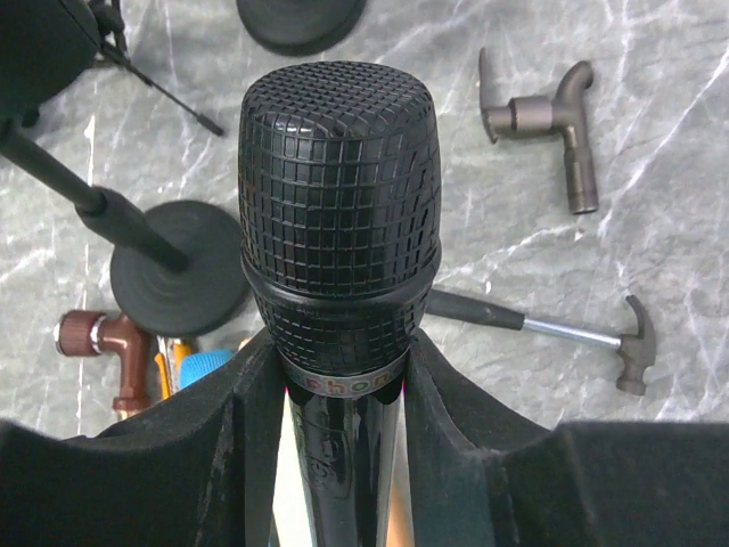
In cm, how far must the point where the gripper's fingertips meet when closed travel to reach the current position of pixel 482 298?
22.9

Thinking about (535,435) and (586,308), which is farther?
(586,308)

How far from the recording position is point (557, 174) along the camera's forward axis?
0.356 m

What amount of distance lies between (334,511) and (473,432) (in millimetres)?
97

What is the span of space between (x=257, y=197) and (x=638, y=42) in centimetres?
37.0

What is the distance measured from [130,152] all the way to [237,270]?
0.152 metres

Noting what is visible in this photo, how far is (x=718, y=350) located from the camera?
328 mm

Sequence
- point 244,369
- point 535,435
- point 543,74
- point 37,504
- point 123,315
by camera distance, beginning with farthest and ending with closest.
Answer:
1. point 123,315
2. point 543,74
3. point 244,369
4. point 535,435
5. point 37,504

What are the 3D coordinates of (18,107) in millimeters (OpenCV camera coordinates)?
(-100, -48, 141)

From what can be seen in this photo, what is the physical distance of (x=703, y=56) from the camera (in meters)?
0.342

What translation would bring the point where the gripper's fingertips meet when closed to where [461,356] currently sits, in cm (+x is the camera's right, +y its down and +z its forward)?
(7.6, 4.2, 21.0)

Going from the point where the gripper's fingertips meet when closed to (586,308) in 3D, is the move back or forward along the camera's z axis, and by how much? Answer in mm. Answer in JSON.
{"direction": "forward", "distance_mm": 197}

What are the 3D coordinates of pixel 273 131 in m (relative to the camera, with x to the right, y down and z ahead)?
(-0.016, -0.024, 0.085)

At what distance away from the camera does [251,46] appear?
40.8cm

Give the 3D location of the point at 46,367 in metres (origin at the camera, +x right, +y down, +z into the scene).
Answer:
(-0.276, 0.081, 0.425)

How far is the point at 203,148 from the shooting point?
0.410 m

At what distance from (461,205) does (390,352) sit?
0.888ft

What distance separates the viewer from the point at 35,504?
1.56 inches

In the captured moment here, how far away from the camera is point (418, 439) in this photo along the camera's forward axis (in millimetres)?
90

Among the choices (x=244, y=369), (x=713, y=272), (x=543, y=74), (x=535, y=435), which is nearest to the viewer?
(x=535, y=435)

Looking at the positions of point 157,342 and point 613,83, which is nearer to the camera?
point 613,83

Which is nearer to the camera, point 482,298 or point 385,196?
point 385,196

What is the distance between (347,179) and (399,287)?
0.086ft

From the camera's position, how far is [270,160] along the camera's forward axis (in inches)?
3.41

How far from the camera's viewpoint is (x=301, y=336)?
0.349 feet

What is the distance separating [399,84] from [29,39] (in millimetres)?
105

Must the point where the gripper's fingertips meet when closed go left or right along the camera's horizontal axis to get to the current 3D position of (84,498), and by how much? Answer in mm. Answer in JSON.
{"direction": "left", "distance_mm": 20}
